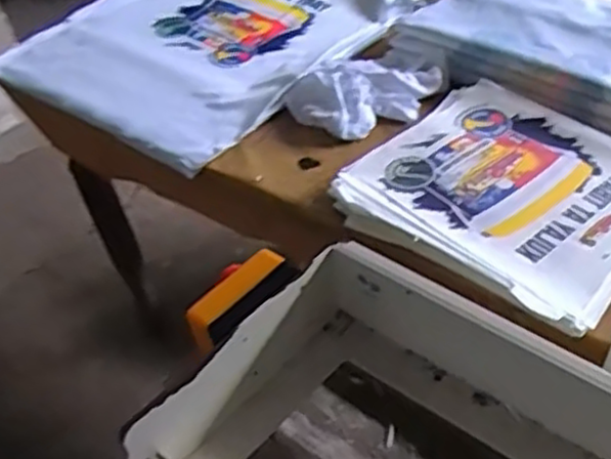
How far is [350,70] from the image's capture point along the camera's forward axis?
127.1 centimetres

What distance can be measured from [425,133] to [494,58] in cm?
21.8

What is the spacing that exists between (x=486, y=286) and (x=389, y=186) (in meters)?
0.232

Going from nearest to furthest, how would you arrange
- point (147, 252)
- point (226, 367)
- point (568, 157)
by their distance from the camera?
point (226, 367), point (568, 157), point (147, 252)

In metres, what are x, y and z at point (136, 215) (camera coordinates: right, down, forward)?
(-0.501, -0.039, 2.385)

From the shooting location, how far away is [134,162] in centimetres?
135.4

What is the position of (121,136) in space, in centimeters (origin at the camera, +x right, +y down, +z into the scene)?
(-28.5, -14.5, 125.5)

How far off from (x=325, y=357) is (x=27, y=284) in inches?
58.48

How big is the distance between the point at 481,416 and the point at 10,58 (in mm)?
1138

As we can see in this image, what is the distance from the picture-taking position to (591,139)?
1.083 metres

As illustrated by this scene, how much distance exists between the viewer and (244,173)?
1175mm

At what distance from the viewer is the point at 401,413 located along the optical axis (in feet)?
5.555

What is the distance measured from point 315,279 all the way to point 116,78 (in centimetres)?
77.5

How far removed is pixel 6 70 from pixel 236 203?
55.7cm

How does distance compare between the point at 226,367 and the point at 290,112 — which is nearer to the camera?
the point at 226,367

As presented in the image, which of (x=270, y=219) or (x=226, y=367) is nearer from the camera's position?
(x=226, y=367)

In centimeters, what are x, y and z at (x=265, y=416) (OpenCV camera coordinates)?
(-3.9, 18.5, 75.3)

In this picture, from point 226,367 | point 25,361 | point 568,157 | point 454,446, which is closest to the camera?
point 226,367

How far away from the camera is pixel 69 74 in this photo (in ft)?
4.883

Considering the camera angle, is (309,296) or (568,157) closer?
(309,296)

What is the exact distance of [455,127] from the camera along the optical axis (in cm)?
114.8

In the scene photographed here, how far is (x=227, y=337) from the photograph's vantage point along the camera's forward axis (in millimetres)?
711

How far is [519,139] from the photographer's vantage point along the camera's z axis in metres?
1.100
